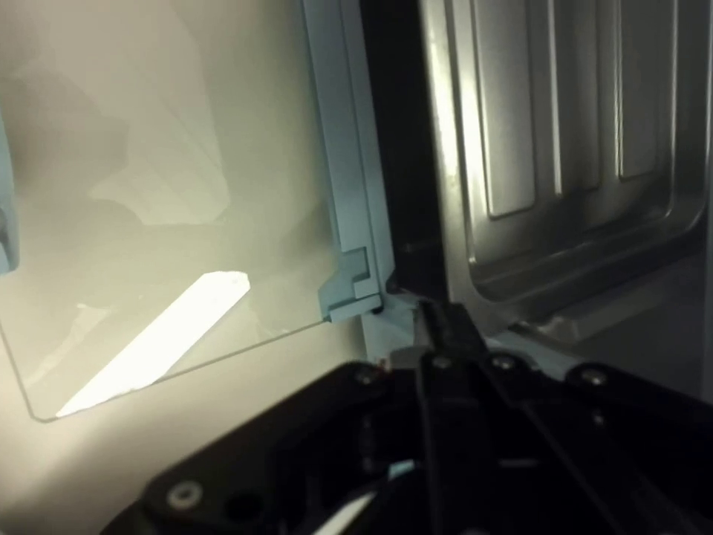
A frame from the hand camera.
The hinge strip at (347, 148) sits 23.2 centimeters from the camera.
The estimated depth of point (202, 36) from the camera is 23.5 centimeters.
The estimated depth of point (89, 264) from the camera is 22.9 centimeters.
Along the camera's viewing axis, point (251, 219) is 26.3 centimeters out.
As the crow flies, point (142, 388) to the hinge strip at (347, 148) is 14.5 centimeters.
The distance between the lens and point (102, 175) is 22.5 centimeters.
